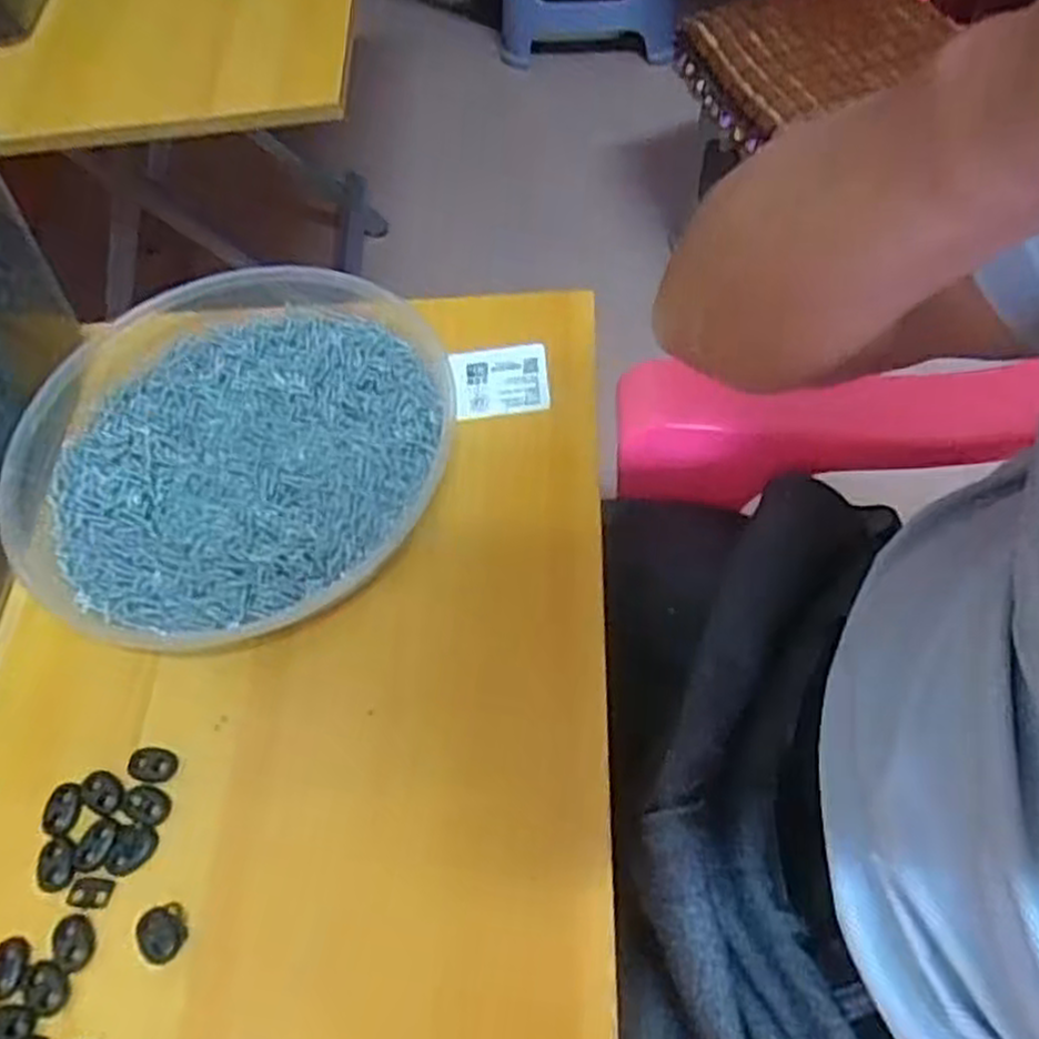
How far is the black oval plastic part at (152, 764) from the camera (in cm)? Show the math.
Edges: (126, 766), (178, 766)
True size ≈ 2.3 cm
Size in the image = 178 − 126 = 52 px
Focal length ≈ 870 px
Depth = focal length × true size ÷ size in the image = 870 × 2.3 ÷ 52 = 38.5 cm
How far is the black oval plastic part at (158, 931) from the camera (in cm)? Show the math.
Edges: (162, 905), (161, 966)
True size ≈ 2.5 cm
Size in the image = √((162 − 161)² + (966 − 905)²) = 61 px
Depth = focal length × true size ÷ size in the image = 870 × 2.5 ÷ 61 = 35.7 cm
